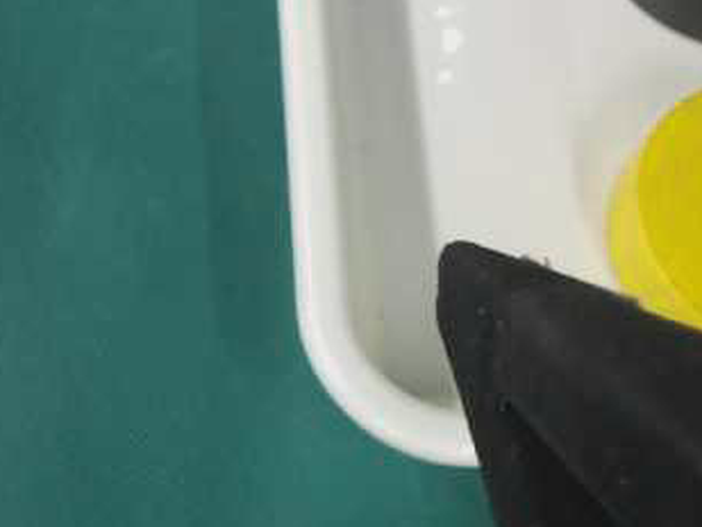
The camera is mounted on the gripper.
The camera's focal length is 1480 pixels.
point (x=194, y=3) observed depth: 0.362 meters
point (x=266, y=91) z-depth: 0.354 meters
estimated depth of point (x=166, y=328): 0.322 meters
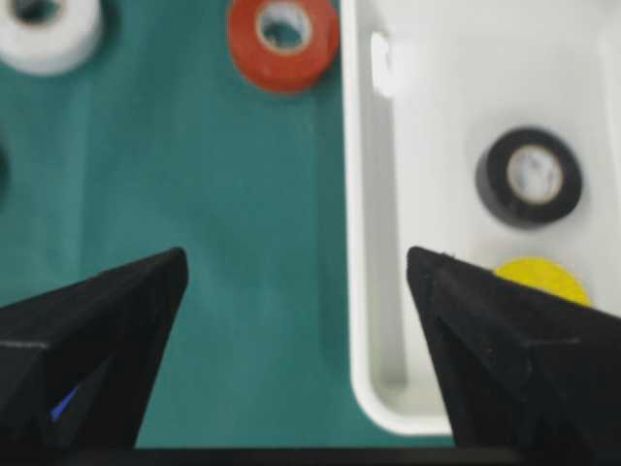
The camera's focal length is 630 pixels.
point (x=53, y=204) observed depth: 0.377 meters
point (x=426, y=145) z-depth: 0.413 meters
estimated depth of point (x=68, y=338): 0.096 meters
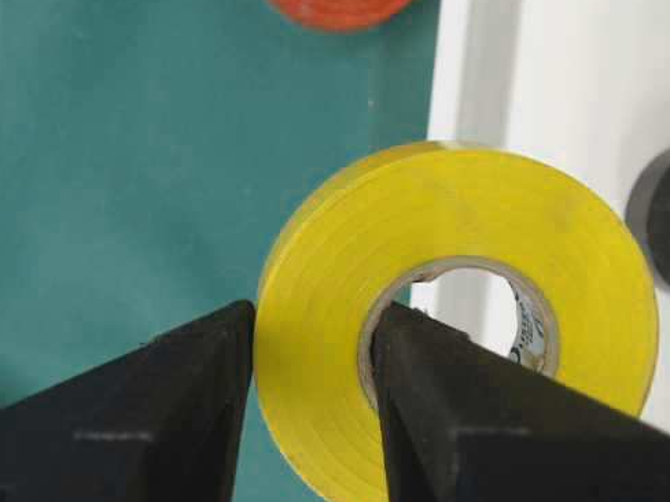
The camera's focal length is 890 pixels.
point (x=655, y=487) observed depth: 0.078 meters
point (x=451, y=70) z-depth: 0.311 meters
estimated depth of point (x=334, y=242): 0.139 meters
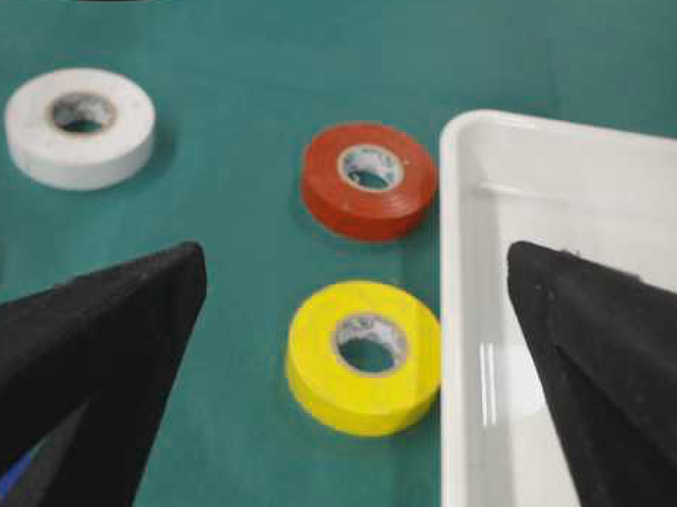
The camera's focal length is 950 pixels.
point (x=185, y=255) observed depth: 0.143 meters
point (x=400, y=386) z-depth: 0.417 meters
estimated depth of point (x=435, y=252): 0.494 meters
